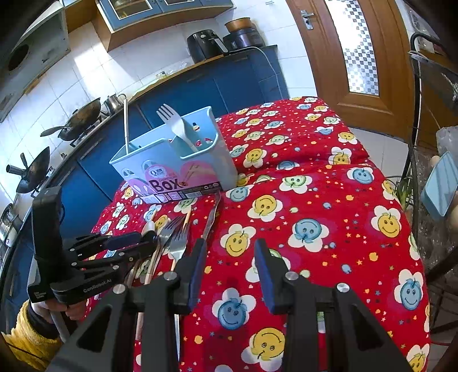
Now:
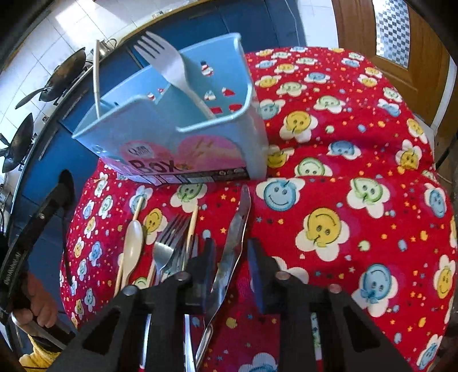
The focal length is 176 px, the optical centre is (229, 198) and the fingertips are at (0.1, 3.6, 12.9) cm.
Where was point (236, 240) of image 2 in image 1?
[212, 219]
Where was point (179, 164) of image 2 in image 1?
[180, 182]
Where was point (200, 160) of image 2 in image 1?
[192, 178]
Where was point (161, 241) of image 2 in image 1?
[165, 228]
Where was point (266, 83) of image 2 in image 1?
[238, 135]
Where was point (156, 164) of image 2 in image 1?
[166, 182]
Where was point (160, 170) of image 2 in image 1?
[168, 187]
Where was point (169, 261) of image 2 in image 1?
[169, 238]
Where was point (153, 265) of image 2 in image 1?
[157, 246]
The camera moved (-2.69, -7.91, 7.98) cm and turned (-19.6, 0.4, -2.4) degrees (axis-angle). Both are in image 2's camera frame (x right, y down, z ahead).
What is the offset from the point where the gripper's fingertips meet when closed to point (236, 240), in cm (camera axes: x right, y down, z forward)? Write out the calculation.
Match in image 1: (212, 219)
Lens distortion: small
With the camera's turn undone = (212, 219) rotated by (19.6, -0.4, 2.4) degrees = (211, 157)
Shift in y = 157 - 240 = -83 px
Pixels from centre = 157 - 198 = -41 px
Depth = (focal length * move down - pixels from centre * move ahead) / shift = (176 * (-7.91) - (-41) * 7.98) / (-83) = (-1392.16 - (-327.18)) / (-83) = -1064.98 / (-83) = 12.8 cm
Right of the camera = (x - centre x) * depth / focal length = (236 - 229) * 12.8 / 176 = 0.5 cm
Down from the camera = (y - centre y) * depth / focal length = (240 - 198) * 12.8 / 176 = 3.1 cm
From the fingertips = (right, down, depth) - fingertips = (0.5, 3.1, 12.8) - (0.1, 3.6, 12.9) = (0.4, -0.5, -0.1) cm
Between the fingers? yes
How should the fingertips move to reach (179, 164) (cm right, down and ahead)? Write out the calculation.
Match in image 1: (180, 182)
Lens distortion: small
With the camera's turn undone = (180, 182) rotated by (19.6, -0.4, 2.4) degrees = (176, 114)
Shift in y = 114 - 164 = -50 px
Pixels from centre = 114 - 198 = -84 px
Depth = (focal length * move down - pixels from centre * move ahead) / shift = (176 * (-7.91) - (-84) * 7.98) / (-50) = (-1392.16 - (-670.32)) / (-50) = -721.84 / (-50) = 14.4 cm
Right of the camera ~ -4.3 cm
Down from the camera ~ -2.9 cm
From the fingertips = (right, down, depth) - fingertips = (-4.3, -2.9, 14.4) - (0.1, 3.6, 12.9) = (-4.4, -6.5, 1.5) cm
Between the fingers? no
